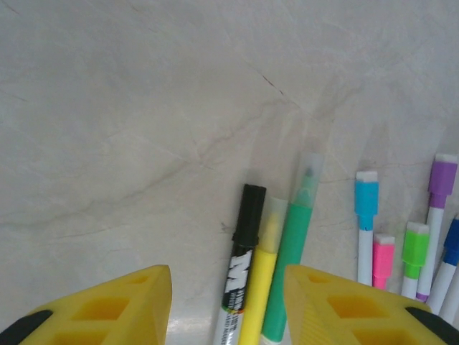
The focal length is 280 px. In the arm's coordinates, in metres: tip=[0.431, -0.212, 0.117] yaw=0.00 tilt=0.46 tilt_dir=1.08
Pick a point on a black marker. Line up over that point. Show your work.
Black marker: at (244, 251)
Going straight down, the gripper lands at: (194, 221)
Gap right in the picture ≈ 0.029 m
Gap up in the picture ≈ -0.018 m
Picture right, in the arm's axes = (cos(yaw), sin(yaw)) = (cos(0.00), sin(0.00)) = (1.000, 0.000)
Picture up, in the arm's axes = (-sin(yaw), cos(yaw)) = (0.000, 1.000)
Move = gap right * picture right + gap up * picture up = 0.029 * (1.000, 0.000) + (-0.018) * (0.000, 1.000) = (0.029, -0.018) m
New position = tip + move = (0.431, -0.212) + (0.029, -0.018) = (0.460, -0.230) m
Distance to move = sqrt(0.029^2 + (-0.018)^2) = 0.034 m
Lined up already (within 0.02 m)? 0.034 >= 0.02, so no
